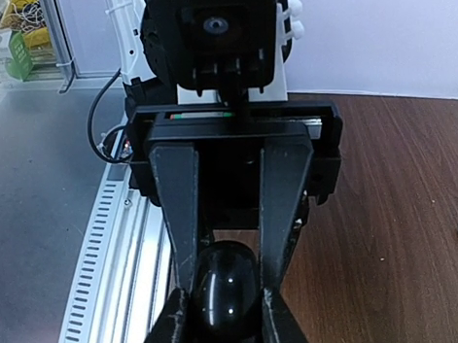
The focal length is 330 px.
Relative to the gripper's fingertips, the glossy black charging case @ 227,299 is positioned 0.1 cm right, 1.0 cm up and 0.5 cm back.
